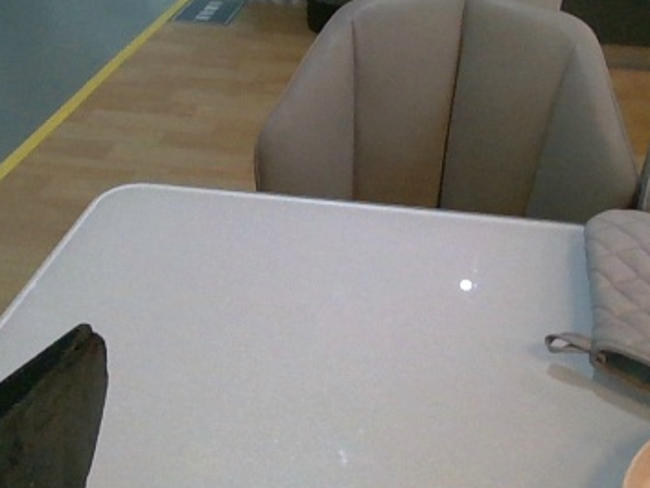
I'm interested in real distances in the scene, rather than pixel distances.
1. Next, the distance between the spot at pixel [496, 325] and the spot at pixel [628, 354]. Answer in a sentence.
distance from the spot at pixel [496, 325] to the spot at pixel [628, 354] is roughly 12.0 cm
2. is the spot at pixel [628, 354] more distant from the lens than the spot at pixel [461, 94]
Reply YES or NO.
NO
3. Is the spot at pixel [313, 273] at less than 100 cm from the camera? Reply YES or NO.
YES
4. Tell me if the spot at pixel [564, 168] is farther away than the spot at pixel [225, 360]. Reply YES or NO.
YES
